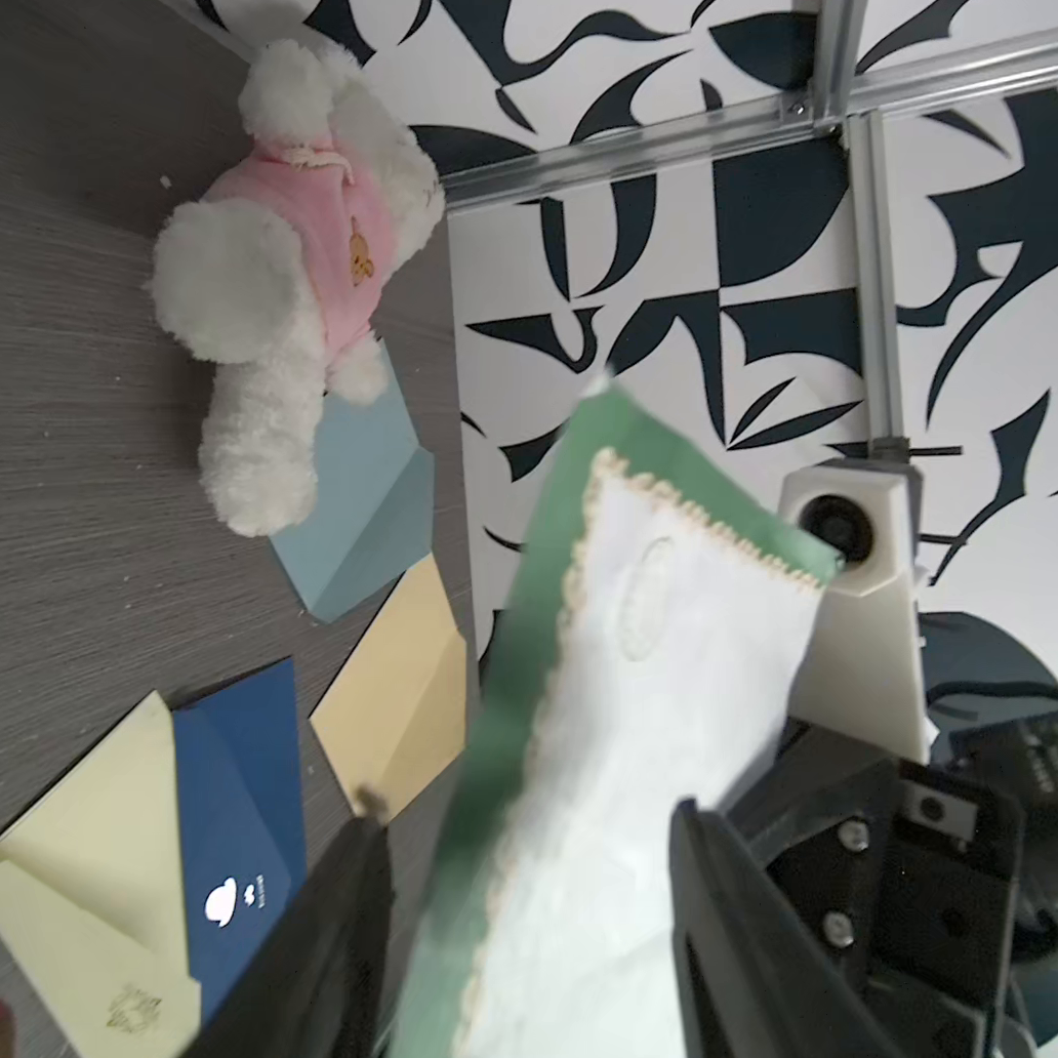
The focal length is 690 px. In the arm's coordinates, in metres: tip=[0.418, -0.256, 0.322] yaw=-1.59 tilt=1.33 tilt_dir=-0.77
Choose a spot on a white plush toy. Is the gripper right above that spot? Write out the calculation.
White plush toy: at (275, 260)
Going straight down, the gripper lands: left of the picture
Gap right in the picture: about 0.114 m
Gap up in the picture: about 0.198 m
Picture right, in the arm's axes = (cos(yaw), sin(yaw)) = (cos(-1.59), sin(-1.59)) = (-0.019, -1.000)
Picture up, in the arm's axes = (-sin(yaw), cos(yaw)) = (1.000, -0.019)
Move = gap right * picture right + gap up * picture up = 0.114 * (-0.019, -1.000) + 0.198 * (1.000, -0.019) = (0.196, -0.118) m
Goal = tip + move = (0.418, -0.256) + (0.196, -0.118) = (0.614, -0.374) m
Distance to move = sqrt(0.196^2 + (-0.118)^2) = 0.229 m
Lined up (within 0.02 m)? 0.229 >= 0.02, so no
